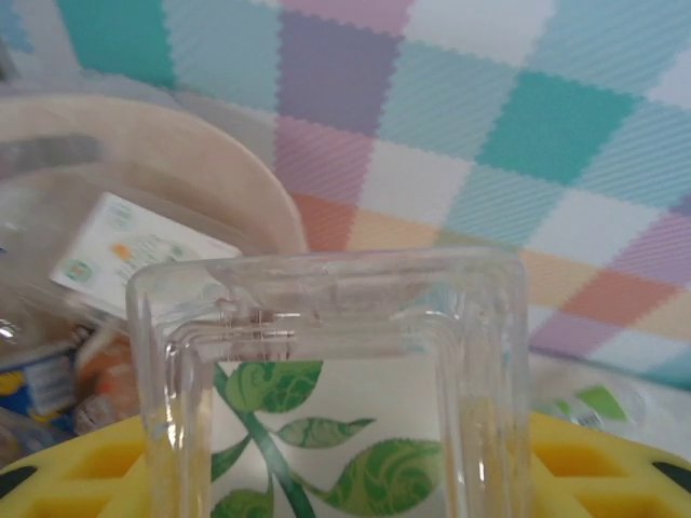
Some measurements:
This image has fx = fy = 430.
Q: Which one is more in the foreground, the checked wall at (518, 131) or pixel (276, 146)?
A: checked wall at (518, 131)
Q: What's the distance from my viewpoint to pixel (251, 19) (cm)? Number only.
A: 30.3
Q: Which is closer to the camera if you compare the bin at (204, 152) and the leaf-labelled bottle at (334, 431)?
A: leaf-labelled bottle
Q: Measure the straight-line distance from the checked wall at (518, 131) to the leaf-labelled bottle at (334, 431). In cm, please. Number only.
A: 33.2
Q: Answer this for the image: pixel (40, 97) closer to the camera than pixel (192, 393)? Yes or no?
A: No
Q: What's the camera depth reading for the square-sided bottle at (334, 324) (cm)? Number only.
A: 6.4
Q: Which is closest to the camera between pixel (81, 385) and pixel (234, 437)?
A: pixel (234, 437)
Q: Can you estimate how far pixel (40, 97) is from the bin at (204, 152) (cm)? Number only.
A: 10.2
